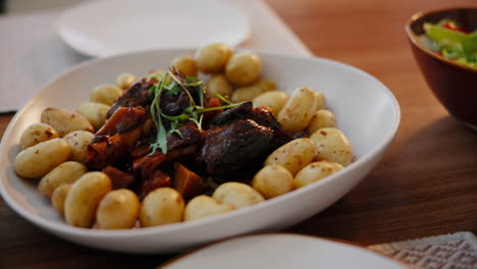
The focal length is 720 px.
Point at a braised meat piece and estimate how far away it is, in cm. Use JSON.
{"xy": [236, 147], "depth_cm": 59.2}
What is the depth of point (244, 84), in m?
0.733
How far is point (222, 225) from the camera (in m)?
0.507
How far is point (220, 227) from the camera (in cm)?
50.9
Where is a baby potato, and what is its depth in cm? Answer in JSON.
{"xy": [41, 158], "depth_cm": 59.5}
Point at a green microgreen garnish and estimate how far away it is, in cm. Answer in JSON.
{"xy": [187, 114], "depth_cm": 64.2}
